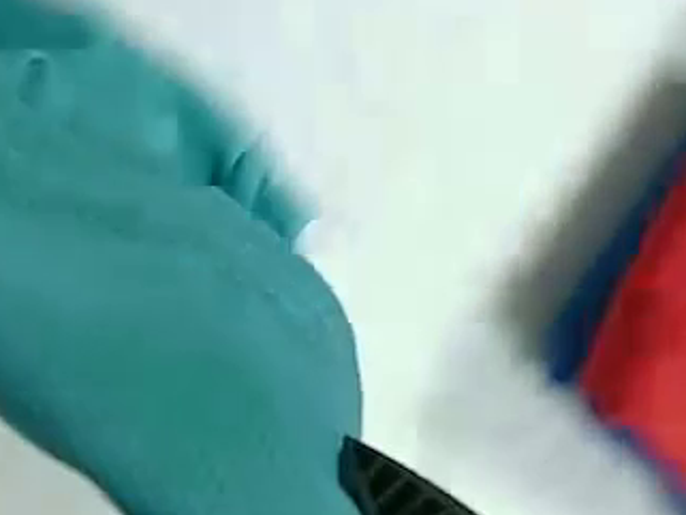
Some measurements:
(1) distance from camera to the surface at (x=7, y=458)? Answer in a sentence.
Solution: The depth of the surface at (x=7, y=458) is 9.7 inches.
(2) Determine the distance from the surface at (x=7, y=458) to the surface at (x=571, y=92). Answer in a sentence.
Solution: Taking depth into account, the surface at (x=7, y=458) and the surface at (x=571, y=92) are 7.3 inches apart.
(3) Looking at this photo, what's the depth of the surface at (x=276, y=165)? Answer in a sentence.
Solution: In camera coordinates, the surface at (x=276, y=165) has a depth of 10.4 inches.
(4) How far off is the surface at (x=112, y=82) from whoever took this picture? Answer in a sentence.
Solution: The image puts the surface at (x=112, y=82) at a depth of 9.6 inches.
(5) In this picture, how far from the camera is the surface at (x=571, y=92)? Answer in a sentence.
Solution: Looking through the camera, the surface at (x=571, y=92) is about 11.2 inches away.
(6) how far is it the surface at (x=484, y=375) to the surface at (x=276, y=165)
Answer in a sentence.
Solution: The surface at (x=484, y=375) and the surface at (x=276, y=165) sit about 3.3 inches from each other.
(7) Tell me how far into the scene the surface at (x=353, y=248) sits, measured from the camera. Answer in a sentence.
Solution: Relative to the camera, the surface at (x=353, y=248) sits at a depth of 10.5 inches.
